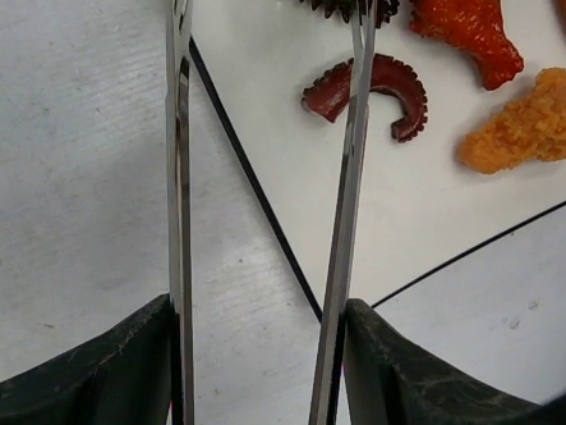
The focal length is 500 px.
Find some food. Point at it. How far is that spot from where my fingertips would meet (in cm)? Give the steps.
Where the fingertips would meet: pixel (259, 308), depth ≈ 14.9 cm
Food: pixel (556, 124), depth ≈ 22.4 cm
Ahead = object depth - fingertip depth = 22.4 - 14.9 = 7.5 cm
Right of the fingertips ≈ 13.1 cm
Down from the fingertips ≈ -7.4 cm
Total distance = √(ahead² + right² + down²) = √(7.5² + 13.1² + (-7.4)²) = 16.8 cm
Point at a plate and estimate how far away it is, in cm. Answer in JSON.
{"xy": [428, 211], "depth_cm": 25.7}
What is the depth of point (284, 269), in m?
0.259
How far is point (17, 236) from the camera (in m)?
0.228
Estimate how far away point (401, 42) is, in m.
0.236
